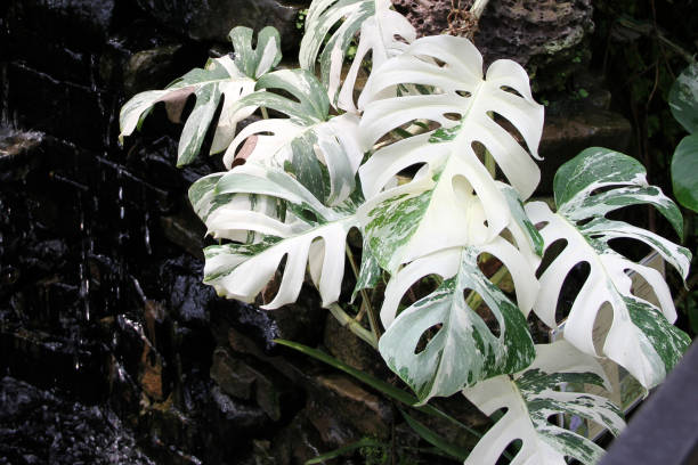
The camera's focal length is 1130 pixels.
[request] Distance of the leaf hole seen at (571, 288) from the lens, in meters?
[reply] About 2.12 m
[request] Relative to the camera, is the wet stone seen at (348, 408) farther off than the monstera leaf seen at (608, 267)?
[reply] Yes
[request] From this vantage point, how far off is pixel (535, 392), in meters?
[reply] About 1.72 m
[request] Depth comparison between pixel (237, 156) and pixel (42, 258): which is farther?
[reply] Pixel (42, 258)
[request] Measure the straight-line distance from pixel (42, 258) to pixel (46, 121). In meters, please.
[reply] About 0.37 m
